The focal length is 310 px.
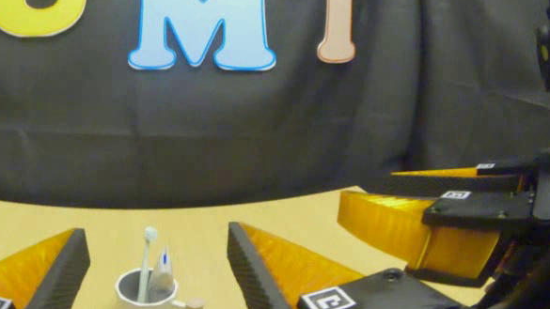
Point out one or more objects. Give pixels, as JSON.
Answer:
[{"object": "toothpaste tube", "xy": [163, 277]}]

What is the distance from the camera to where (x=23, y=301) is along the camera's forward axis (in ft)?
0.211

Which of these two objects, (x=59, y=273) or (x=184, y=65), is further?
(x=184, y=65)

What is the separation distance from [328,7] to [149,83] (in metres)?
0.594

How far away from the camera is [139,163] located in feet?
2.536

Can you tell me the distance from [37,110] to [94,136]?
179mm

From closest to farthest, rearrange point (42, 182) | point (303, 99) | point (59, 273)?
point (59, 273), point (42, 182), point (303, 99)

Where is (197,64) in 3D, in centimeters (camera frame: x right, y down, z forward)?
(-19.6, -26.8, 73.5)

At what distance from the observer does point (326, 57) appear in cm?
86.9

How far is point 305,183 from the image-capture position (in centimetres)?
104.1

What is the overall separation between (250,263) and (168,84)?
2.337ft

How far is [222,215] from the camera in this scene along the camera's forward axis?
2.507ft

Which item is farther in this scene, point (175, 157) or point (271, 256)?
point (175, 157)

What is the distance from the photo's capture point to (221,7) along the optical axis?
699mm

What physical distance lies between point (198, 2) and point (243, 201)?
68.9cm

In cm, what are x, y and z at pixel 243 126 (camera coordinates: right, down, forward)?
(-9.0, -9.3, 87.1)

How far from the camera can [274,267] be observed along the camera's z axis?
0.117m

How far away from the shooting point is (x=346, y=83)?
3.150 feet
